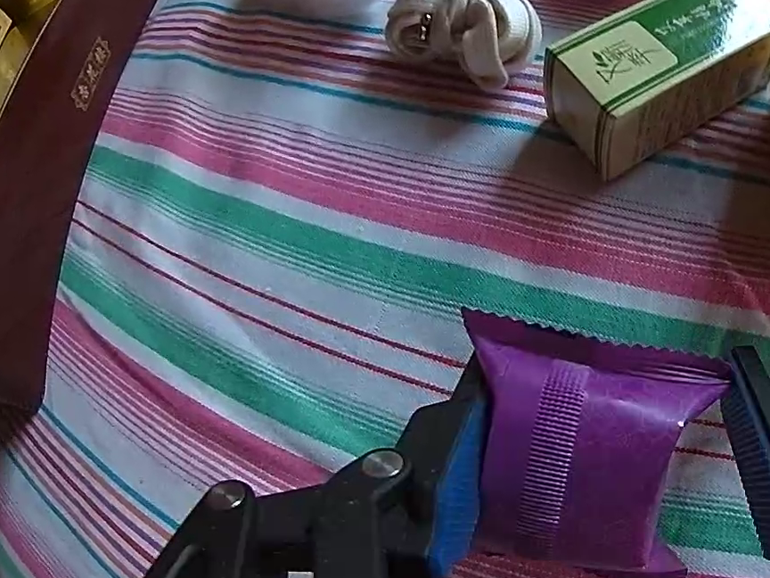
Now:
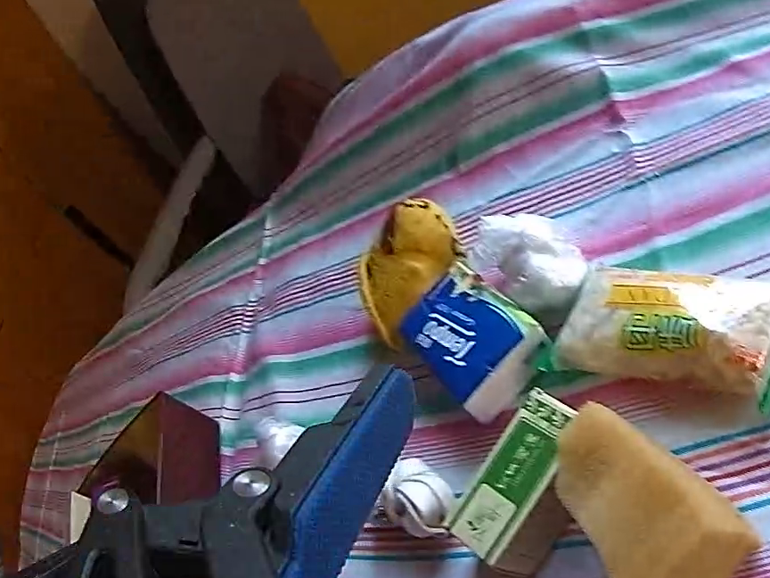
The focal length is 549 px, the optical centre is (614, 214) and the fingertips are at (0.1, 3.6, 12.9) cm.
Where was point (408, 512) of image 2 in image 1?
[483, 26]
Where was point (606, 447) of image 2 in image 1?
out of view
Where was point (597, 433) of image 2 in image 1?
out of view
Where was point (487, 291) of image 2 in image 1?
out of view
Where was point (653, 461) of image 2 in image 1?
out of view
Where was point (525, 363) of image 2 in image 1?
out of view
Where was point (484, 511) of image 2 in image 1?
[625, 49]
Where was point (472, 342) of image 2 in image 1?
out of view
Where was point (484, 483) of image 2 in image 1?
[634, 21]
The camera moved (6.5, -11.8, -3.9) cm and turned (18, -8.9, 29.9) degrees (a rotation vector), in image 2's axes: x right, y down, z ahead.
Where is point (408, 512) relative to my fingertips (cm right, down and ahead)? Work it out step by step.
Same point in image 1: (483, 26)
Lens distortion: too large to triangulate
Depth by eye: about 20.2 cm
Right of the camera: about -9.0 cm
Down from the camera: about 13.0 cm
From the fingertips = (right, down, depth) - fingertips = (-9.0, 13.0, 20.2) - (0.1, 3.6, 12.9) = (-9.1, 9.4, 7.3) cm
Between the fingers? no
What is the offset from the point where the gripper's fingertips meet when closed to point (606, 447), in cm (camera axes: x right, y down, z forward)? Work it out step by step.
Same point in image 1: out of view, so can't triangulate
Depth by eye: about 16.5 cm
Right of the camera: about -0.2 cm
Down from the camera: about 7.5 cm
From the fingertips = (right, down, depth) - fingertips = (-0.2, 7.5, 16.5) - (0.1, 3.6, 12.9) = (-0.3, 3.9, 3.6) cm
Between the fingers? no
